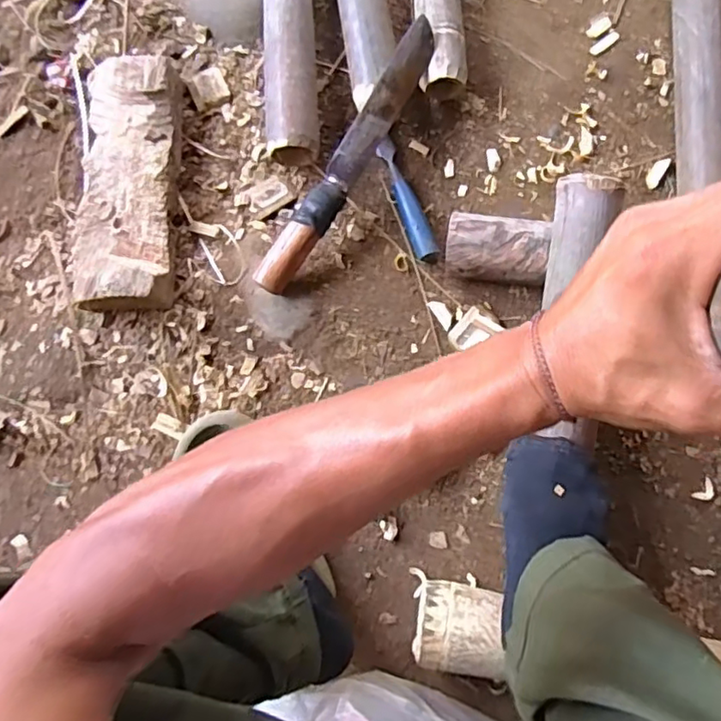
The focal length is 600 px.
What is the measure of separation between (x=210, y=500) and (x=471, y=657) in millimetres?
411

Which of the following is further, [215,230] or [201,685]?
[215,230]

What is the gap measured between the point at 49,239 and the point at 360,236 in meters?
0.36

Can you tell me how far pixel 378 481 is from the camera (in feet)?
0.85

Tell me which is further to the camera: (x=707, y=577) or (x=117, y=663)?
(x=707, y=577)

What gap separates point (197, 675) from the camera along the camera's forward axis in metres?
0.48

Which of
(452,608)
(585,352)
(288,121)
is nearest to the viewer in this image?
(585,352)

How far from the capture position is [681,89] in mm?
616

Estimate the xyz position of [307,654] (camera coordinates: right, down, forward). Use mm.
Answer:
(-39, 246, 561)

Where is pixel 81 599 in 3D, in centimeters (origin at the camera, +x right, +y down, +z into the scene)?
(-10.4, 8.9, 26.3)

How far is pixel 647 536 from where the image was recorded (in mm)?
624

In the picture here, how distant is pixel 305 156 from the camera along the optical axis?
0.69m

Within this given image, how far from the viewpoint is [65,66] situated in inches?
30.09

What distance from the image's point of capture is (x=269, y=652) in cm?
52.7

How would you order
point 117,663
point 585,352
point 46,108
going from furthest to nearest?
point 46,108, point 117,663, point 585,352

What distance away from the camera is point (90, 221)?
710 mm

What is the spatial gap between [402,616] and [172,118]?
61.0 centimetres

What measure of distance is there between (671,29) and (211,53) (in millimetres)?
568

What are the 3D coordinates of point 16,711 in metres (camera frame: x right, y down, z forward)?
(-0.111, 0.114, 0.236)

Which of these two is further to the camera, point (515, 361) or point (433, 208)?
point (433, 208)

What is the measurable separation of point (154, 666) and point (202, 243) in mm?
442

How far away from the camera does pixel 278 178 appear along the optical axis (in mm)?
722

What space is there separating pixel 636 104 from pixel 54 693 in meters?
0.73
